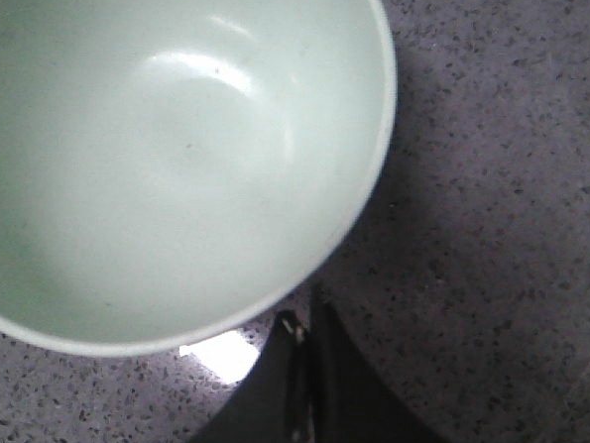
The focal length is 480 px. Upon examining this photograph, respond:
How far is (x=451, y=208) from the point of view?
16.2cm

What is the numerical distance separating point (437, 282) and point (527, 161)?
0.05 metres

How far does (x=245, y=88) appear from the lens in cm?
17.3

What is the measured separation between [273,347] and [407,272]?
0.252 feet

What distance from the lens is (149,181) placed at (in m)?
0.17

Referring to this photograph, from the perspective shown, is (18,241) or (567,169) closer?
(18,241)

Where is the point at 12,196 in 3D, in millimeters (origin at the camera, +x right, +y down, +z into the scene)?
(-83, -7, 146)

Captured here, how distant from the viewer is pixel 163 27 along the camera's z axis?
17.3 cm

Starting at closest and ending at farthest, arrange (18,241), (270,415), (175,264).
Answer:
(270,415), (18,241), (175,264)

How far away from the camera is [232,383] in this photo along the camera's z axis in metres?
0.16

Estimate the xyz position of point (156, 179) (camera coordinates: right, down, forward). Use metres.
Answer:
(-0.049, -0.015, 0.171)

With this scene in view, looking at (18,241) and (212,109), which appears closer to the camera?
(18,241)

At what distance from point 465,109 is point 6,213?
0.15 meters

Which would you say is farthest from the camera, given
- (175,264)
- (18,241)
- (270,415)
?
(175,264)

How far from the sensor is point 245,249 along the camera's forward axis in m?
0.16

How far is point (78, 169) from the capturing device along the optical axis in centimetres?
16.8

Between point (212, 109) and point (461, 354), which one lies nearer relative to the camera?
point (461, 354)

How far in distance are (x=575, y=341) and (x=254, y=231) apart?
0.350 ft

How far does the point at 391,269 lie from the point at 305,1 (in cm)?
8.8

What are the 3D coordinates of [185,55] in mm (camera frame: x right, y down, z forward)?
(-39, -60, 177)

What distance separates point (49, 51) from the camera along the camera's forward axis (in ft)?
0.52

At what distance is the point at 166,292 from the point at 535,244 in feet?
0.39

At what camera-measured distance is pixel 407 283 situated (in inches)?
6.24
